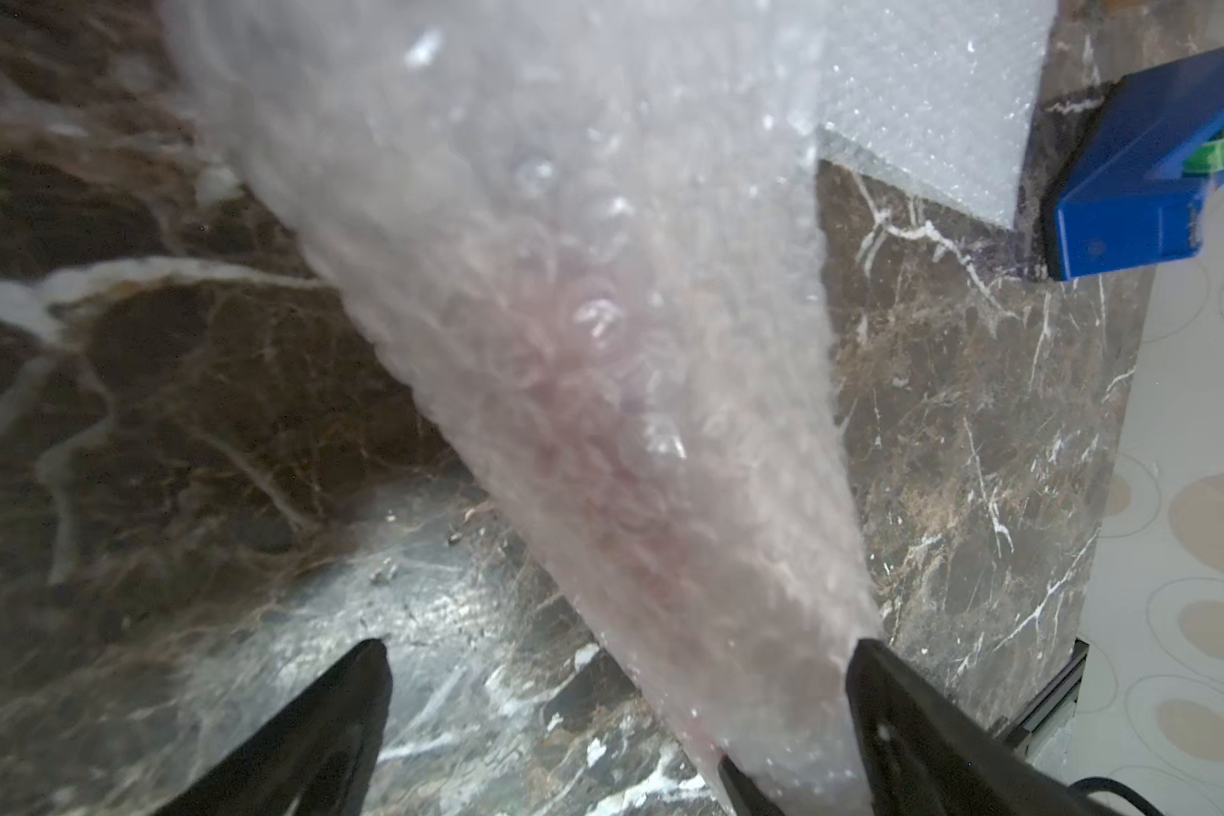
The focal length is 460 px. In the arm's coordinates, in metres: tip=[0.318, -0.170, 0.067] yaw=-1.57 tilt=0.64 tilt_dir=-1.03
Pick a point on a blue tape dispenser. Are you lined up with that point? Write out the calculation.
Blue tape dispenser: pixel (1156, 177)
Spot straight below the gripper: (519, 557)
Error right in the image ≈ 0.384 m
Error up in the image ≈ 0.150 m
Image right, in the arm's axes = (cos(yaw), sin(yaw)) = (cos(-1.57), sin(-1.57)) = (0.001, -1.000)
Image up, in the arm's axes = (-sin(yaw), cos(yaw)) = (1.000, 0.001)
Move = error right × image right + error up × image up = 0.384 × (0.001, -1.000) + 0.150 × (1.000, 0.001) = (0.150, -0.384) m
New position = tip + move = (0.318, -0.170) + (0.150, -0.384) = (0.468, -0.554) m
Length of the move = √(0.150² + (-0.384)²) = 0.412 m
Lined up (within 0.02 m)? 0.412 ≥ 0.02, so no
